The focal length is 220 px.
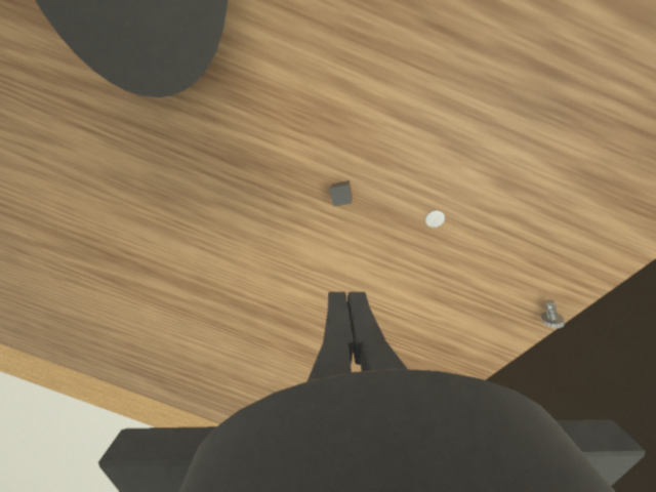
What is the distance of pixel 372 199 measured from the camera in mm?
233

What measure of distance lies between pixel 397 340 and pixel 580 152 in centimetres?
28.0

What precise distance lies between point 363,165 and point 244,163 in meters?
0.12

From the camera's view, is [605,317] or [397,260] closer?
[397,260]

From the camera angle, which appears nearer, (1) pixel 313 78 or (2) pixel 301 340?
(1) pixel 313 78

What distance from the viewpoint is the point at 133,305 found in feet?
1.29

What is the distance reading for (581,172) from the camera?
192 mm

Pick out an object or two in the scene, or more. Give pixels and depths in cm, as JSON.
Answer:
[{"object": "bolt", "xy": [551, 316], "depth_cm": 25.0}, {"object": "coin", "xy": [435, 218], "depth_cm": 23.0}, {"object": "block", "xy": [340, 193], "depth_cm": 21.6}]

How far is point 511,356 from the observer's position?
0.30 metres

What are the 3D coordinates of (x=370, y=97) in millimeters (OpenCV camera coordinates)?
(36, -126, 191)

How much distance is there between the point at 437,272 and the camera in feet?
0.86

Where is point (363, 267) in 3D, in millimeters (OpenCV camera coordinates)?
(43, 26, 275)

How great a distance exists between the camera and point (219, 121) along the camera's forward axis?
0.722 feet

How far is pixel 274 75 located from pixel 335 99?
0.188 feet

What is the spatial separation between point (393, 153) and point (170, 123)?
0.742 ft

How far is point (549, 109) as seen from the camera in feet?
0.57

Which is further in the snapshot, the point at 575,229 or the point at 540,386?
the point at 540,386

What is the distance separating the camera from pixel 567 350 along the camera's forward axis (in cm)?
48.2
